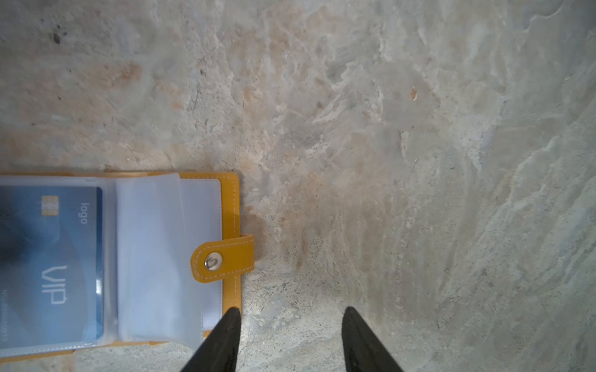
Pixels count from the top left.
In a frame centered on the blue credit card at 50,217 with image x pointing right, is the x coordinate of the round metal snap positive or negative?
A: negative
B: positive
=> B
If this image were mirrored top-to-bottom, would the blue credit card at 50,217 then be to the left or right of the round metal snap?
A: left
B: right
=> A
